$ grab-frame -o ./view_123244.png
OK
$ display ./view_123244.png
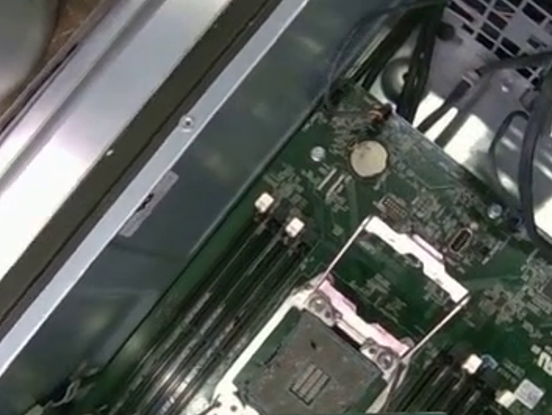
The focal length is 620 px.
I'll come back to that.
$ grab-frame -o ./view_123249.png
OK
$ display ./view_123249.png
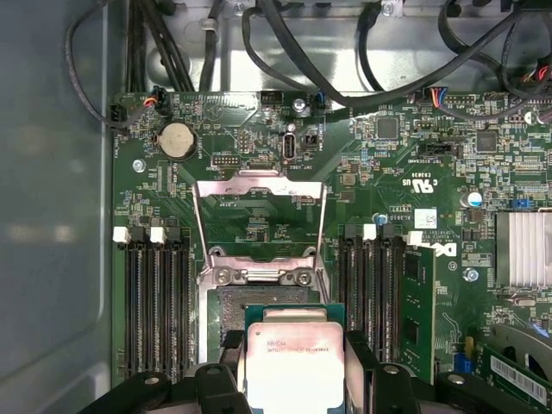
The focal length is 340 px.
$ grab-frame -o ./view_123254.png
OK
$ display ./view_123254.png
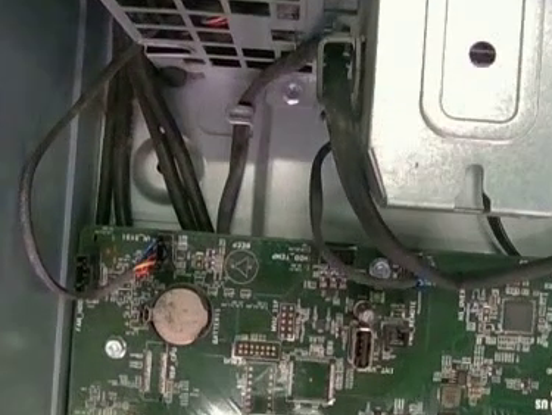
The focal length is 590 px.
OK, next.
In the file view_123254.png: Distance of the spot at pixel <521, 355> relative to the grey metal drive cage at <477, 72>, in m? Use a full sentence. In the real scene, the grey metal drive cage at <477, 72> and the spot at pixel <521, 355> are separated by 0.122 m, point to point.
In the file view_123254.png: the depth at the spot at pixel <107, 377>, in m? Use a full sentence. The distance between the lens and the spot at pixel <107, 377> is 0.213 m.
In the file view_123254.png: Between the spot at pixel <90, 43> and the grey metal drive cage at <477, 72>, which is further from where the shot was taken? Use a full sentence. From the camera's viewpoint, the farther of the grey metal drive cage at <477, 72> and the spot at pixel <90, 43> is the spot at pixel <90, 43>.
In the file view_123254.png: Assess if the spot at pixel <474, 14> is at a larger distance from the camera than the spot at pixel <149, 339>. nope
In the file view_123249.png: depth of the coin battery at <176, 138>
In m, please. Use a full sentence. In camera coordinates, the coin battery at <176, 138> has a depth of 0.197 m.
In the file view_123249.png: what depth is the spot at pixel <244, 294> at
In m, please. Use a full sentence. The range from the camera to the spot at pixel <244, 294> is 0.195 m.
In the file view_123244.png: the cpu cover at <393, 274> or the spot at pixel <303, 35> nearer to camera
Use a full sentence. Between the spot at pixel <303, 35> and the cpu cover at <393, 274>, the nearer to the camera turns out to be the spot at pixel <303, 35>.
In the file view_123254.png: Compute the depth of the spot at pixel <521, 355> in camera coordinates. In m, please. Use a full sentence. The range from the camera to the spot at pixel <521, 355> is 0.208 m.
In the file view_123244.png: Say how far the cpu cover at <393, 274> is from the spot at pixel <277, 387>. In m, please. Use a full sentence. A string stretched from the cpu cover at <393, 274> to the spot at pixel <277, 387> would measure 0.086 m.
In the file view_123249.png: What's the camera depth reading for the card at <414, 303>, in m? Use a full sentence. The card at <414, 303> has a depth from the camera of 0.179 m.
